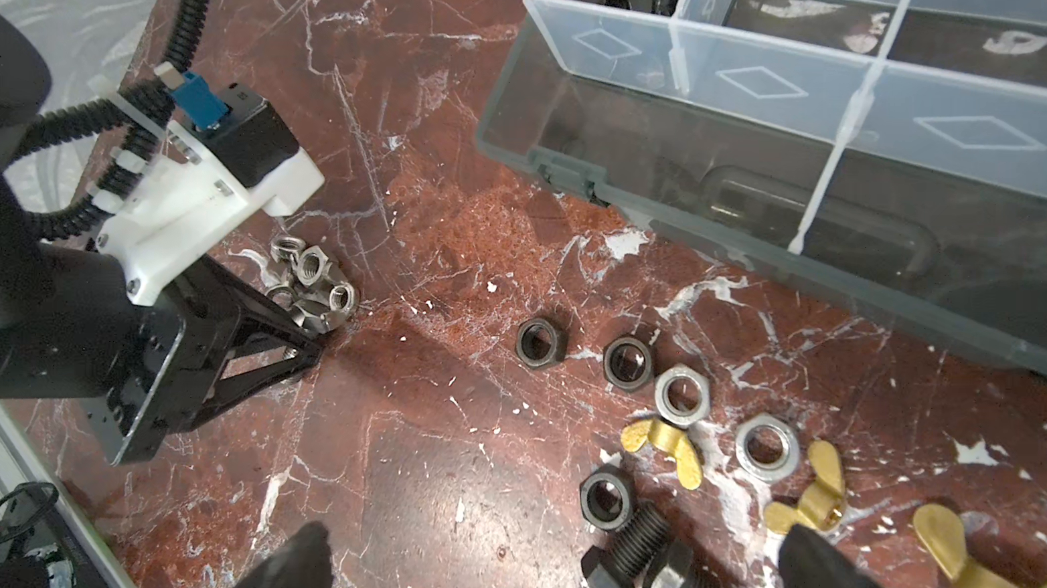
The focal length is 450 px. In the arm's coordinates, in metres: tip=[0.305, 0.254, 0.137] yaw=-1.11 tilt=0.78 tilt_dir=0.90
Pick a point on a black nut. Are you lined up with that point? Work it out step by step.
Black nut: at (608, 498)
Spot straight below the gripper: (652, 464)
Gap right in the image ≈ -0.021 m
Gap up in the image ≈ -0.015 m
Image right, in the arm's axes = (cos(yaw), sin(yaw)) = (cos(-1.11), sin(-1.11)) = (0.445, -0.896)
Image up, in the arm's axes = (-sin(yaw), cos(yaw)) = (0.896, 0.445)
Move = gap right × image right + gap up × image up = -0.021 × (0.445, -0.896) + (-0.015) × (0.896, 0.445) = (-0.023, 0.012) m
Target = tip + move = (0.305, 0.254) + (-0.023, 0.012) = (0.282, 0.266) m
Length of the move = √((-0.023)² + 0.012²) = 0.026 m
Lined up (within 0.02 m)? 0.026 ≥ 0.02, so no
